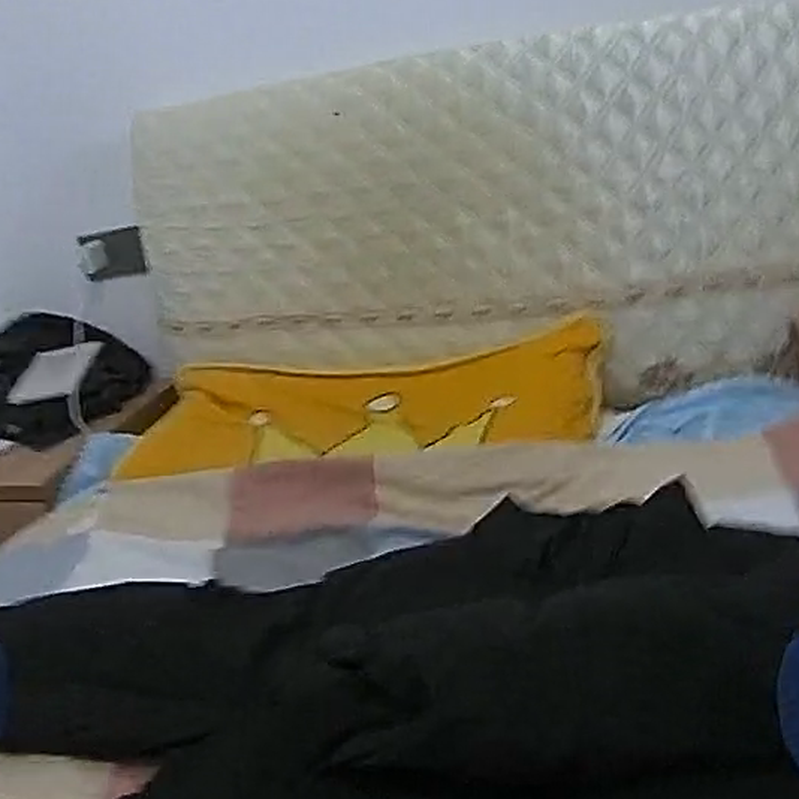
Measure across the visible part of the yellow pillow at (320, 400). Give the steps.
Actual size ≈ 60.2 cm
Opposite edges: (166, 414), (597, 376)
Apparent size = √((597 - 166)² + (414 - 376)²) = 433 px
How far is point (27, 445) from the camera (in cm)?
144.0
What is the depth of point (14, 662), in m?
0.771
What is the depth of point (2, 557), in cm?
109.1
